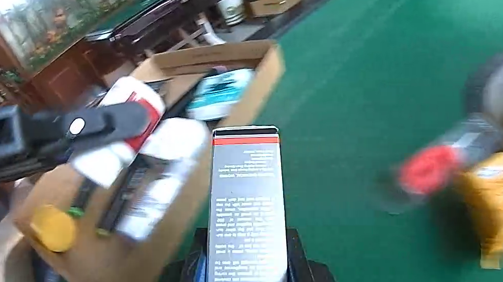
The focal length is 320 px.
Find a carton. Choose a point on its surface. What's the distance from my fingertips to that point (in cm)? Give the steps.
Where the fingertips would meet: pixel (249, 243), depth ~ 12.9 cm
Carton: pixel (247, 244), depth ~ 10.2 cm
Forward = object depth - fingertip depth = 10.2 - 12.9 = -2.7 cm
Right of the fingertips ~ -0.1 cm
Down from the fingertips ~ -0.7 cm
Straight-line distance = sqrt(forward**2 + right**2 + down**2) = sqrt((-2.7)**2 + (-0.1)**2 + (-0.7)**2) = 2.8 cm
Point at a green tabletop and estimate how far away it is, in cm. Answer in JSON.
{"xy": [377, 66], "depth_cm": 30.0}
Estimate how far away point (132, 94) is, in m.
0.129
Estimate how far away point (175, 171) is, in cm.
24.4
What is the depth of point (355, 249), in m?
0.178
